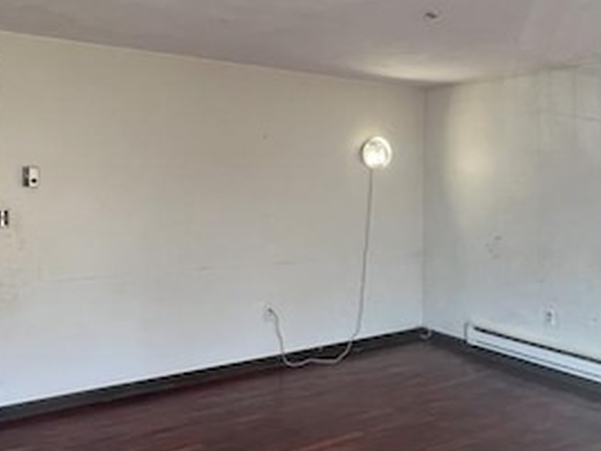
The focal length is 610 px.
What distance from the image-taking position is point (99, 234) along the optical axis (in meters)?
4.15

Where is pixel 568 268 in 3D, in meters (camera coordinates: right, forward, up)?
(2.05, 4.86, -0.30)

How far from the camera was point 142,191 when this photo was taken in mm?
4301

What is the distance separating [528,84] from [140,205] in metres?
3.25

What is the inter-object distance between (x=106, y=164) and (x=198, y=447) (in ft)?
6.29

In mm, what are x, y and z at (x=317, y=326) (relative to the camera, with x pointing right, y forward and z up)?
(127, 5354, -836)

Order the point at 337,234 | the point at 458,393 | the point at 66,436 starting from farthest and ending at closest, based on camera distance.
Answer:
the point at 337,234 → the point at 458,393 → the point at 66,436

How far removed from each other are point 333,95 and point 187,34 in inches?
71.2

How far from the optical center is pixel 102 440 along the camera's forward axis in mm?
3627

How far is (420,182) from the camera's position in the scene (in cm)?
599

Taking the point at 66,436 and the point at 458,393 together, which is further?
the point at 458,393

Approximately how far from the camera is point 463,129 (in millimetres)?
5587

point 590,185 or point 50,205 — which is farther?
point 590,185

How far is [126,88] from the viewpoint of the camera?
4.16 metres

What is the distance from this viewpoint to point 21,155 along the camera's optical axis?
3.80 meters

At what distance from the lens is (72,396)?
411 cm

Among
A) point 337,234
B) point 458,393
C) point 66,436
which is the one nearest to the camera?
point 66,436

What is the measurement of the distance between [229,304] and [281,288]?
1.63ft

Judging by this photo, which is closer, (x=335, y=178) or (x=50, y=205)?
(x=50, y=205)

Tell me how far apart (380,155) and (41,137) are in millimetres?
2834

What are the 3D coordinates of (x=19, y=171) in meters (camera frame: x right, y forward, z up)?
(-1.80, 3.80, 0.36)

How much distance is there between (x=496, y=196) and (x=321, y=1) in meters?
2.94

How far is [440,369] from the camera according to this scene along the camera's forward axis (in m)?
5.16
